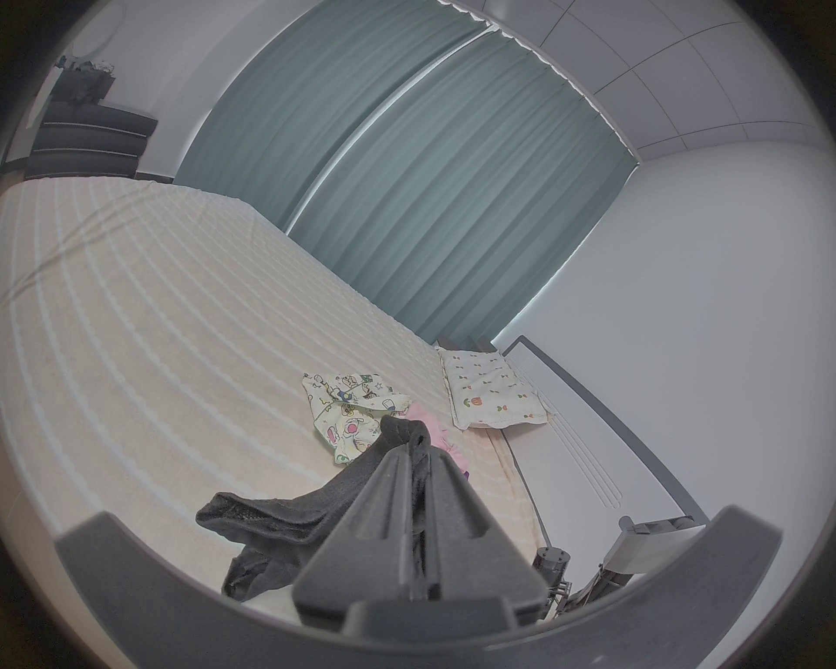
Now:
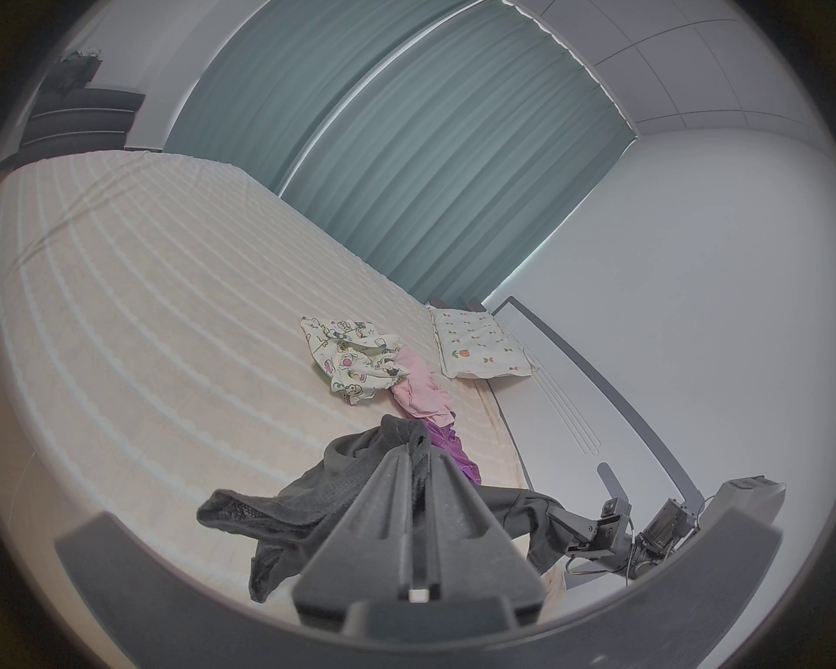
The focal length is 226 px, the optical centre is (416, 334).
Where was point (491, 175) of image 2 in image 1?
[498, 212]
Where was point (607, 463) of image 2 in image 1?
[629, 516]
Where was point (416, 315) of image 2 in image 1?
[424, 360]
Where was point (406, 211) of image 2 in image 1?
[414, 250]
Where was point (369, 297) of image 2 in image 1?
[376, 343]
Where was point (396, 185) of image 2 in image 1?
[404, 224]
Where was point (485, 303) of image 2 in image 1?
[495, 342]
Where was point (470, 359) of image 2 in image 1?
[483, 408]
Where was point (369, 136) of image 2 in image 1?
[376, 174]
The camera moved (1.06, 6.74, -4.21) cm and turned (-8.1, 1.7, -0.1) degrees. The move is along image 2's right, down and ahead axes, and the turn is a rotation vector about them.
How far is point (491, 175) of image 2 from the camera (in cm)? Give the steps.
In image 1: (498, 212)
Lens distortion: too large to triangulate
Depth: about 138.3 cm
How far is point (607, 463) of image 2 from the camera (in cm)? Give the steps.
In image 1: (629, 516)
Lens distortion: too large to triangulate
Depth: about 49.6 cm
